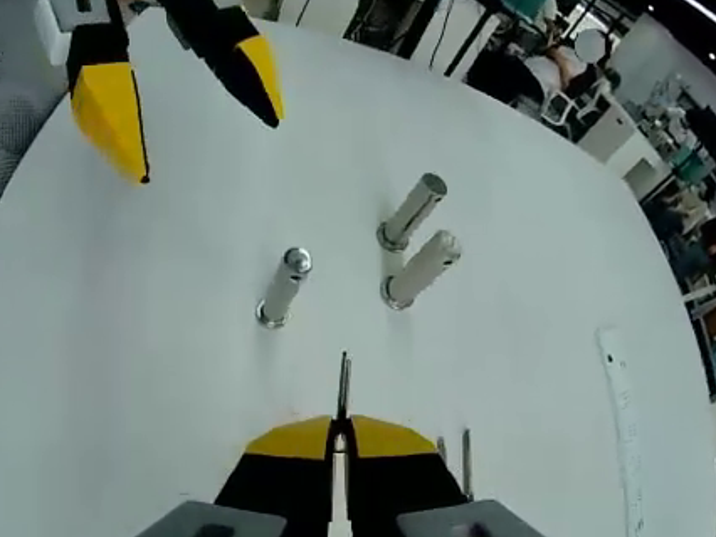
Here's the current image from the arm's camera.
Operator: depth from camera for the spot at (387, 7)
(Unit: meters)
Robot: 1.934
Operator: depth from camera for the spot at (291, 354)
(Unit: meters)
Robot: 0.194
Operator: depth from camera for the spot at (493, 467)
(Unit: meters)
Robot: 0.207
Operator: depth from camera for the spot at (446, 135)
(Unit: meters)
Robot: 0.401
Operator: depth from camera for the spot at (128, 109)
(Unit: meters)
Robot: 0.096
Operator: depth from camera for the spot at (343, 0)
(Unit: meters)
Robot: 1.499
